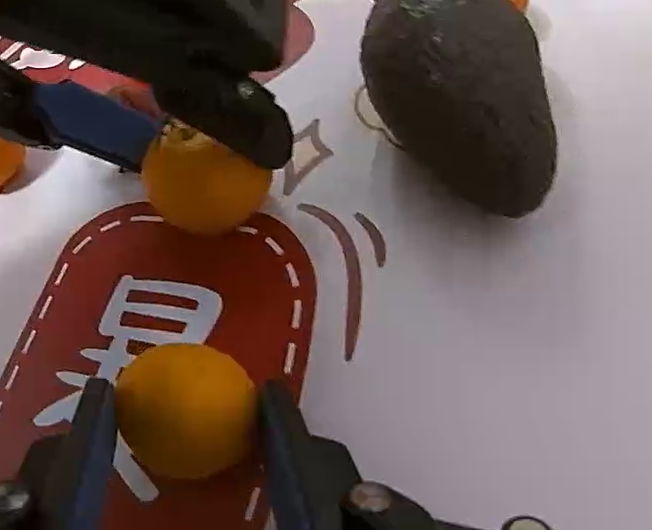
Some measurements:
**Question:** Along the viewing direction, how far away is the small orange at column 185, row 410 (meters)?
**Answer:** approx. 0.11 meters

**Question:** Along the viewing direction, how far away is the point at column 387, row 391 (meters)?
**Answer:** approx. 0.14 meters

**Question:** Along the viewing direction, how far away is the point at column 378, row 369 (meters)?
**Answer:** approx. 0.14 meters

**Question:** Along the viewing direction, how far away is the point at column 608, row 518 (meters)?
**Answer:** approx. 0.11 meters

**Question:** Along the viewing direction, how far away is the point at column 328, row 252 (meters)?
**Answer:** approx. 0.16 meters

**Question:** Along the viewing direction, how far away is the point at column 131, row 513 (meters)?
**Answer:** approx. 0.12 meters

